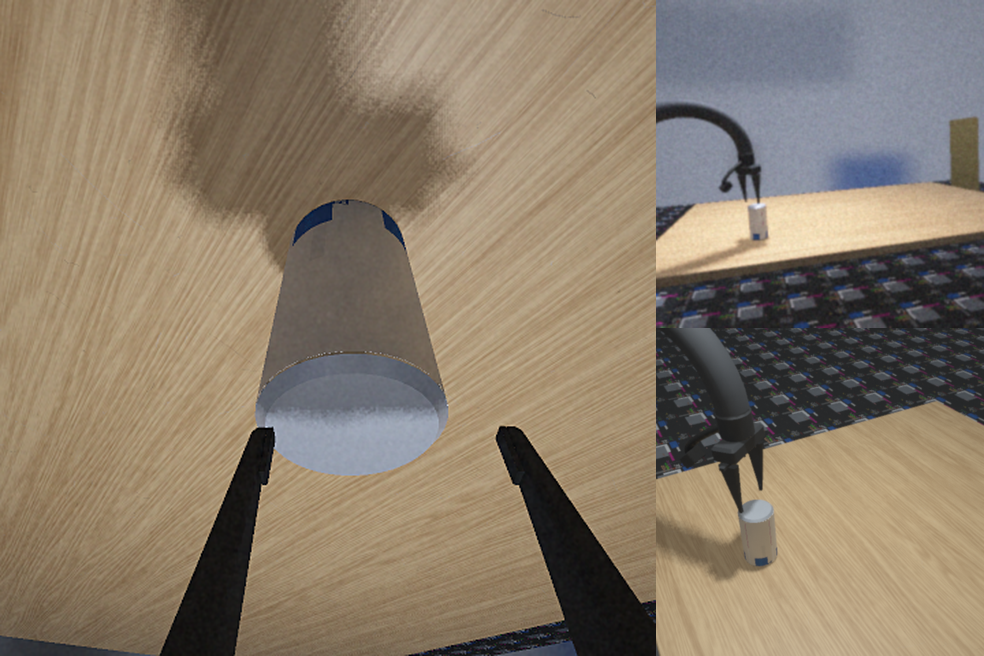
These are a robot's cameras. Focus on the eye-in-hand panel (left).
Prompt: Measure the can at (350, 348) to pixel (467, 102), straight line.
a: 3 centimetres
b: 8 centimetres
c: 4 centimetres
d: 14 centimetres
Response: d

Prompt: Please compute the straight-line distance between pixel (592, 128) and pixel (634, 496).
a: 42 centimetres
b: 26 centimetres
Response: a

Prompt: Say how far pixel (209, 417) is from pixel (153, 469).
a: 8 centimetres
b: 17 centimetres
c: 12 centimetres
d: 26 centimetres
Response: c

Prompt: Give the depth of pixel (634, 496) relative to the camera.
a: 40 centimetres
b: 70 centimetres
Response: a

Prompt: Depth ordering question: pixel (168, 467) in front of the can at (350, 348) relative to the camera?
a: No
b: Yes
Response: a

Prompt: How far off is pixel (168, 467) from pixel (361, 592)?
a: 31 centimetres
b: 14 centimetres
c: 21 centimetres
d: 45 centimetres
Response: d

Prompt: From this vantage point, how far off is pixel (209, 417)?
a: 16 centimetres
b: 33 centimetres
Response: b

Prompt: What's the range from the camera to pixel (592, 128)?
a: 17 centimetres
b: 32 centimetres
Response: a

